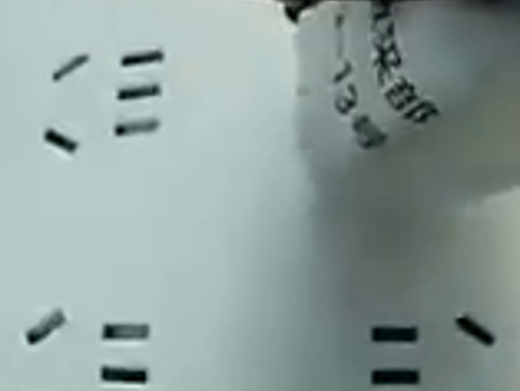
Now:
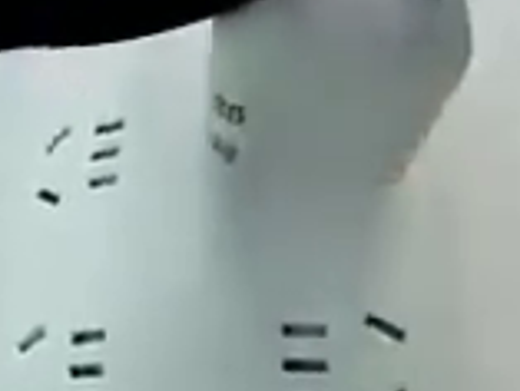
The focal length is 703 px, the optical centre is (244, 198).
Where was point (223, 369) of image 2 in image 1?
[307, 380]
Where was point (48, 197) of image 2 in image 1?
[58, 141]
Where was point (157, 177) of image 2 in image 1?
[219, 132]
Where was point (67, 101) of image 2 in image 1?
[92, 23]
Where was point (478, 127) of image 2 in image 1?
out of view
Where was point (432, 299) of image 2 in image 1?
out of view
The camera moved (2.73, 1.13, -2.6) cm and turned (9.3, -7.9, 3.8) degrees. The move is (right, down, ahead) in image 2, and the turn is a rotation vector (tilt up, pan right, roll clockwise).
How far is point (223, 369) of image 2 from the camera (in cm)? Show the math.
In image 1: (307, 380)
Lens distortion: small
With the camera's turn undone = (307, 380) rotated by (-9.3, 7.9, -3.8) degrees = (431, 506)
Shift in x = 431 - 223 = 208 px
Pixels from centre = 431 - 244 = 187 px
Depth = (focal length * move right - pixels from centre * move ahead) / shift = (703 * 2.73 - 187 * (-2.6)) / 208 = (1919.19 - (-486.2)) / 208 = 2405.39 / 208 = 11.6 cm
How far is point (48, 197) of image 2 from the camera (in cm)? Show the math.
In image 1: (58, 141)
Lens distortion: too large to triangulate
Depth ≈ 14.5 cm
